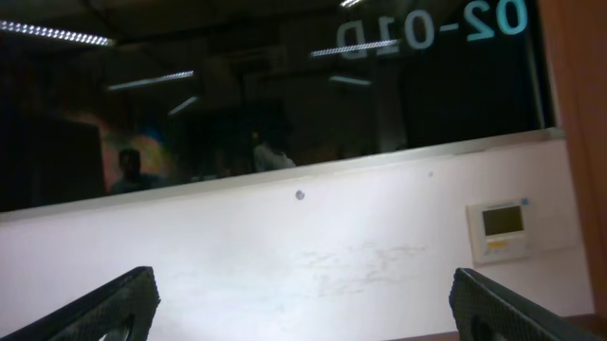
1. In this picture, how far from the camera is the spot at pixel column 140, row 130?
about 695 millimetres
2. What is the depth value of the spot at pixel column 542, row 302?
about 642 millimetres
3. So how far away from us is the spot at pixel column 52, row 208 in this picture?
about 689 millimetres
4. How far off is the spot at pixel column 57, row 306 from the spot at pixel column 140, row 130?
about 435 millimetres
